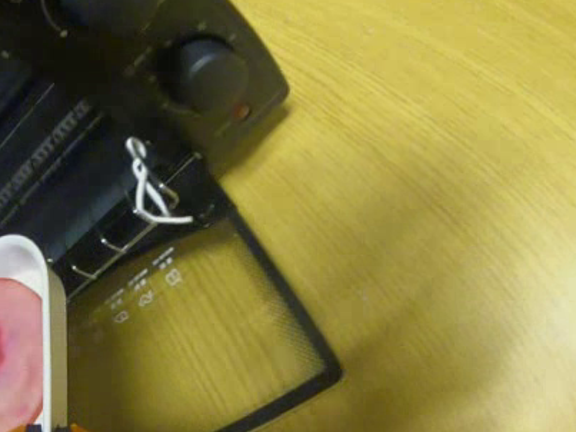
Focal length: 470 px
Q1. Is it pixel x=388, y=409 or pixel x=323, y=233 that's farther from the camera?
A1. Pixel x=323, y=233

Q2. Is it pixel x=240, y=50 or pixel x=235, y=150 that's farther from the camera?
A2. Pixel x=235, y=150

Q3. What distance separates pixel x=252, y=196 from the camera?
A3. 277 mm

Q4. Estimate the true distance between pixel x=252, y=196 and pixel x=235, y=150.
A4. 38 mm

